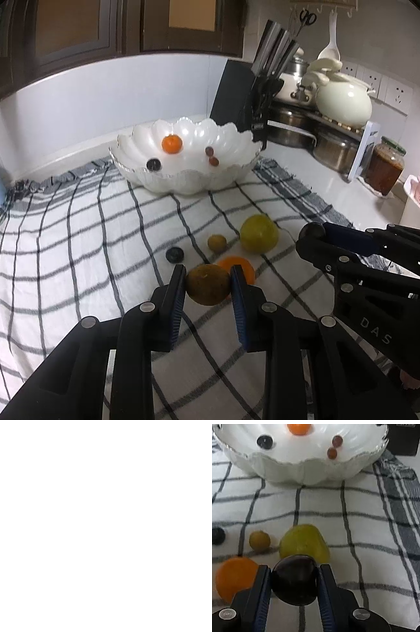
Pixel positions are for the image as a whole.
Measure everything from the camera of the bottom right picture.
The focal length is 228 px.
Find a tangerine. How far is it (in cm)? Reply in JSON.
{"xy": [299, 425], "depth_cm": 41.5}
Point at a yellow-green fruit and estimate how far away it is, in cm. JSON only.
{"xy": [304, 543], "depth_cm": 19.8}
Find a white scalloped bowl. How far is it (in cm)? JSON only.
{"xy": [348, 471], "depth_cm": 27.9}
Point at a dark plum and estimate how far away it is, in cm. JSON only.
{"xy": [294, 579], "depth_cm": 11.3}
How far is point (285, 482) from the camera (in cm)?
31.0
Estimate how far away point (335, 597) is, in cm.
9.0
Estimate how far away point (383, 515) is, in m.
0.281
